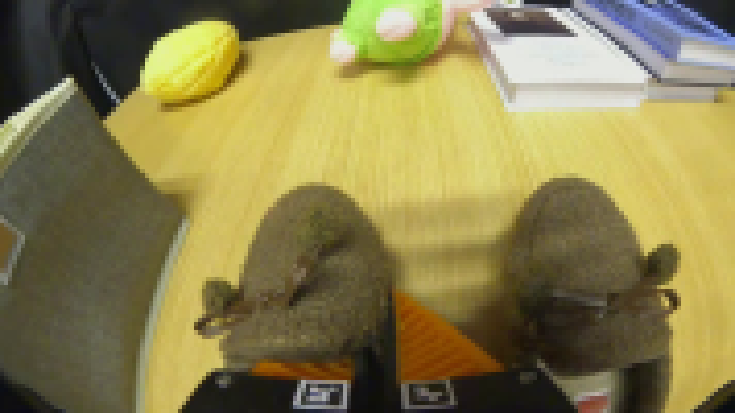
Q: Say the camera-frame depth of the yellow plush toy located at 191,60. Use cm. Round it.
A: 36 centimetres
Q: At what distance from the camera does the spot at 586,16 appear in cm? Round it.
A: 34 centimetres
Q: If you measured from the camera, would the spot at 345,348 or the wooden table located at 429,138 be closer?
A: the spot at 345,348
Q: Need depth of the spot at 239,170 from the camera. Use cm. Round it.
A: 31 centimetres
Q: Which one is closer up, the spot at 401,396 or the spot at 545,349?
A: the spot at 401,396
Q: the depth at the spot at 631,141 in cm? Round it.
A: 23 centimetres
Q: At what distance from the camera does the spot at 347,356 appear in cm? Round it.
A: 10 centimetres
